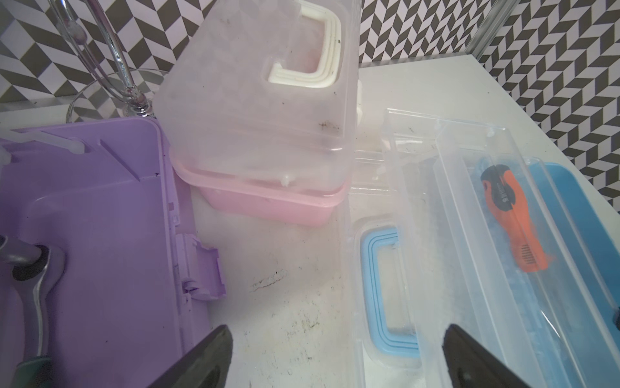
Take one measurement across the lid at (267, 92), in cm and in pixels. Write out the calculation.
Real span: about 14.3 cm
Opposite edges: (160, 89), (356, 96)
Apparent span = sqrt((356 - 160)^2 + (96 - 89)^2) = 196 px
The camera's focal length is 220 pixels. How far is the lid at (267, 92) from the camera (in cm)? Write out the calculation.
Distance = focal length * real span / apparent span = 220 * 14.3 / 196 = 16.1 cm
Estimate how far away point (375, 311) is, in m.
0.242
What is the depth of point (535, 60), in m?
0.497
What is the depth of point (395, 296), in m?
0.253
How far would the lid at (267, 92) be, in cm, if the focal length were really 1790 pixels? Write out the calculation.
Distance = focal length * real span / apparent span = 1790 * 14.3 / 196 = 130.6 cm
